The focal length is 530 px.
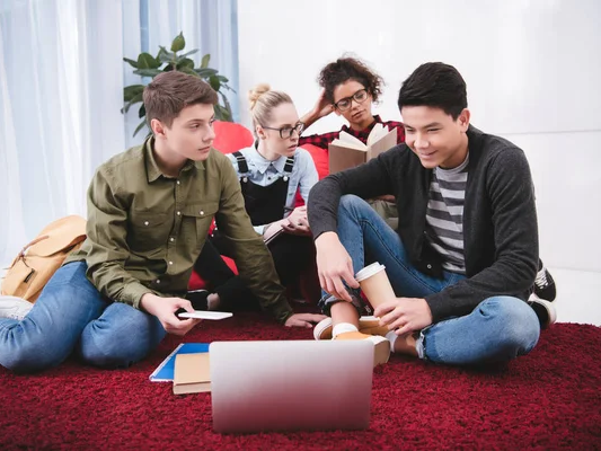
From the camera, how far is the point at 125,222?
1.36 metres

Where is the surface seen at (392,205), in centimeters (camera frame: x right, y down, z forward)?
(31, -7, 176)

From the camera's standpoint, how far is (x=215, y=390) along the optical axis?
2.70 ft

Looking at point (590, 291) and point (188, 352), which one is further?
point (590, 291)

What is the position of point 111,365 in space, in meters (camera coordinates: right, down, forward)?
(-0.44, 0.32, 1.22)

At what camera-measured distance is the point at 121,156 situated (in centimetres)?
140

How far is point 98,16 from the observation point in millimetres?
2989

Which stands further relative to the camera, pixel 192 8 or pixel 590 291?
pixel 192 8

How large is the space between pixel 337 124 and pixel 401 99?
215cm

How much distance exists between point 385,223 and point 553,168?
1673 millimetres

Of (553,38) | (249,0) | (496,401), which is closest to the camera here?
(496,401)

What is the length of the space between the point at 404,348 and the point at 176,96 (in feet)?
2.79

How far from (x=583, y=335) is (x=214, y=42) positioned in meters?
3.09

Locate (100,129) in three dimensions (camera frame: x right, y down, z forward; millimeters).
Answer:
(-1162, -561, 3079)

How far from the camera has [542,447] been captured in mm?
850

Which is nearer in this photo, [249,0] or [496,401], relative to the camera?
[496,401]

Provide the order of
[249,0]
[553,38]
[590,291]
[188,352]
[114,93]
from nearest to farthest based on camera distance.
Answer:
[188,352] < [590,291] < [553,38] < [114,93] < [249,0]

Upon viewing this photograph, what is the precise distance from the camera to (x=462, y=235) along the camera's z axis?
4.17ft

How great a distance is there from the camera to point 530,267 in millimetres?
1117

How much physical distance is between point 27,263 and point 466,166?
124cm

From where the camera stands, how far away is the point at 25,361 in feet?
3.82

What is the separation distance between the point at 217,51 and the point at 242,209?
8.39 feet

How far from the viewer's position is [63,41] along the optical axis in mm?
2840
